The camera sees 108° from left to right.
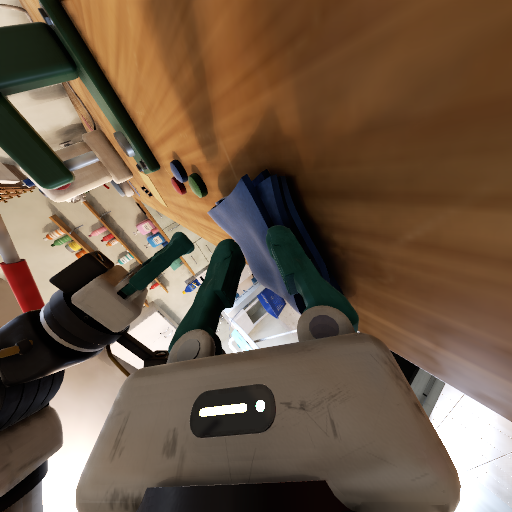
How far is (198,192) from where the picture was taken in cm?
22.5

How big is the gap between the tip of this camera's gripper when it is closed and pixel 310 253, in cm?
3.7

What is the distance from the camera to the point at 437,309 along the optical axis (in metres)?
0.090

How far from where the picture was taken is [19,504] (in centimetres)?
13.8

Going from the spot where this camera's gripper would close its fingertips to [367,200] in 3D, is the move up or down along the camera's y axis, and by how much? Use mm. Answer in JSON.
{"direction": "up", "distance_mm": 19}

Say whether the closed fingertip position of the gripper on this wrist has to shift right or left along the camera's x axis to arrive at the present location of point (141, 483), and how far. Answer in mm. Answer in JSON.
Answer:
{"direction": "left", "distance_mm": 21}

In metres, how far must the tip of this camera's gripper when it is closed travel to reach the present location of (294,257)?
0.036

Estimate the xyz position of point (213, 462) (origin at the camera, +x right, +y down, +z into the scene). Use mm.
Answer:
(-8, 38, 34)

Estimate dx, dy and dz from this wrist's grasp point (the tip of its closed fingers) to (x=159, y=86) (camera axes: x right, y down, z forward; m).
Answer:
(-0.086, -0.145, 0.043)

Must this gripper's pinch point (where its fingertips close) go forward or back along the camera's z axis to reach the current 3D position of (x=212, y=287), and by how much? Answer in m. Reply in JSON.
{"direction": "back", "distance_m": 0.030}

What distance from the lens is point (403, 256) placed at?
0.287 ft

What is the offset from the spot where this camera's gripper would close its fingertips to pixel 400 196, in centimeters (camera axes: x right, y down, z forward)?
(5.8, -1.7, -4.9)

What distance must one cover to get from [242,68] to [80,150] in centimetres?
83.5

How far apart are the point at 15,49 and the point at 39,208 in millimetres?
2625

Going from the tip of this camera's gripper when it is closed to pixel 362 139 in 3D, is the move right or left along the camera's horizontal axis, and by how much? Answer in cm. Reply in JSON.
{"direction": "right", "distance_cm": 4.2}

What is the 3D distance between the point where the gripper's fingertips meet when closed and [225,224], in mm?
70

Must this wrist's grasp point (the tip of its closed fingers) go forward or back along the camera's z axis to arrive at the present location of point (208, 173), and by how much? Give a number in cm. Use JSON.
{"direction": "forward", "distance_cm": 7.4}

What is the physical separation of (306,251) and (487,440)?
8.226 feet

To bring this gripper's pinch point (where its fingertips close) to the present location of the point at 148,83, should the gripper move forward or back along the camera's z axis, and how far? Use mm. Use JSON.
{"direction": "forward", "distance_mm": 55}

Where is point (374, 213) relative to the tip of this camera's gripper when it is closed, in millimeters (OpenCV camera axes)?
(55, -14, -37)
